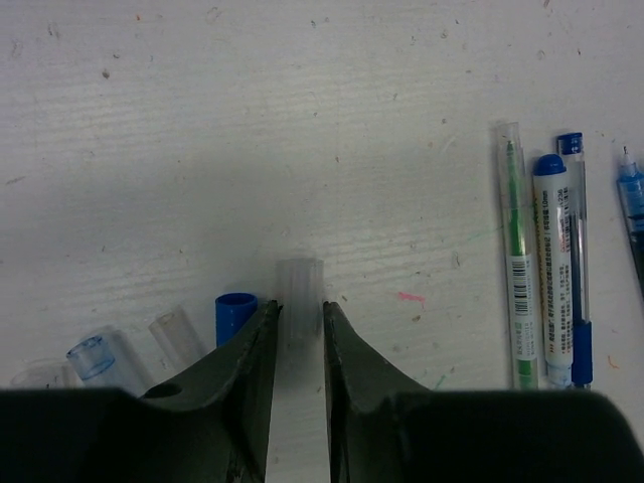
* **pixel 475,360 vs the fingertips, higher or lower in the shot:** lower
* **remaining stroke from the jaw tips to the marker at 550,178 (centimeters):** 4.0
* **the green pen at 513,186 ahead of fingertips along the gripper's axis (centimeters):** 3.8
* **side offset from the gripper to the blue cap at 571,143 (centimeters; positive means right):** 10.6
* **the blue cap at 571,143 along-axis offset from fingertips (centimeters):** 5.2
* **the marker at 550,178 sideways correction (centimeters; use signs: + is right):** 9.6
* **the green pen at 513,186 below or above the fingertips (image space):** above
